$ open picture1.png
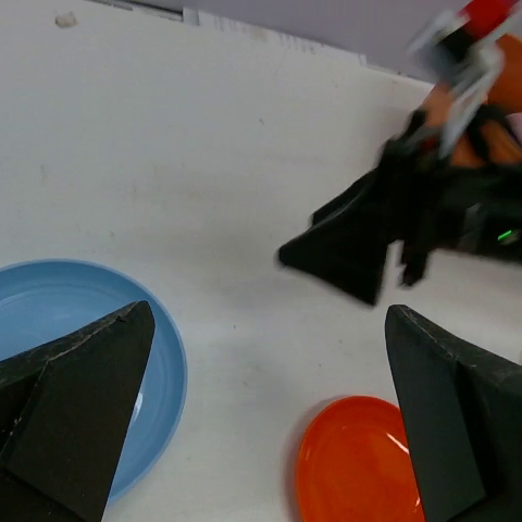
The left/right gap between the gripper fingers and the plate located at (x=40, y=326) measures 0.194 m left.
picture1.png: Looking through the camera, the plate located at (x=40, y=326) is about 0.348 m away.
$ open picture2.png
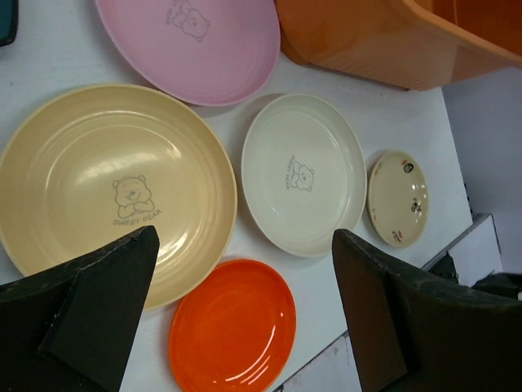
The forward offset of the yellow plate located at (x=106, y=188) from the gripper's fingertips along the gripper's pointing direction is 0.106 m.
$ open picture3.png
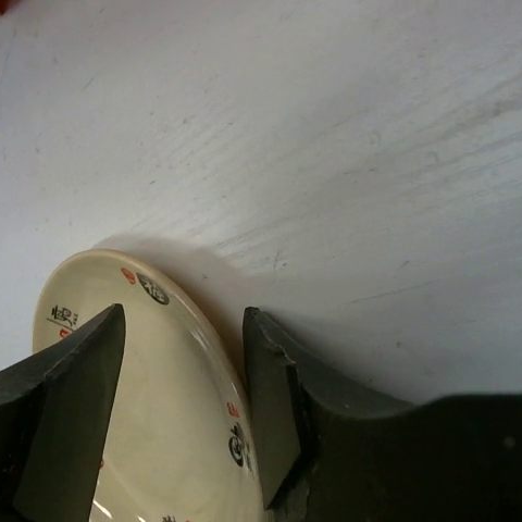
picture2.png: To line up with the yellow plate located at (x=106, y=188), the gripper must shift left.
